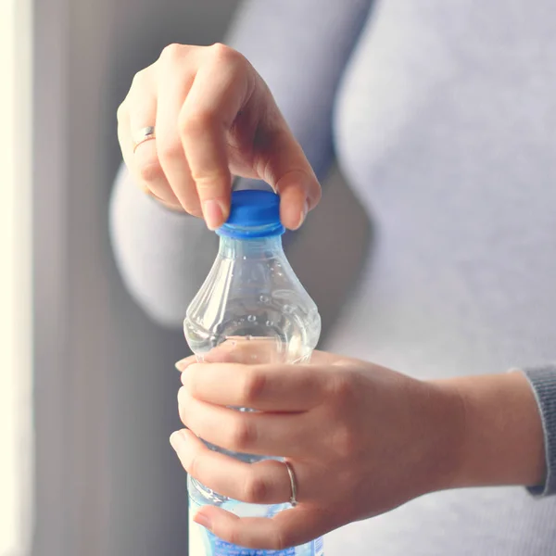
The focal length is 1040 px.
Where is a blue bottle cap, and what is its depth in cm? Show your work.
Location: (253, 215)
Edges: (216, 231), (279, 206)
Span in the image = √((279 − 216)² + (231 − 206)²) = 68 px
Real span ≈ 2.9 cm
Depth = focal length × real span / span in the image = 1040 × 2.9 / 68 = 44.4 cm
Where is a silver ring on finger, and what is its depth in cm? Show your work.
Location: (292, 484)
Edges: (288, 461), (295, 506)
Span in the image = √((295 − 288)² + (506 − 461)²) = 46 px
Real span ≈ 1.9 cm
Depth = focal length × real span / span in the image = 1040 × 1.9 / 46 = 43.0 cm
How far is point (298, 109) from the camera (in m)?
0.618
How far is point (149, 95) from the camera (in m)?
0.490
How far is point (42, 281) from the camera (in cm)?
66.5
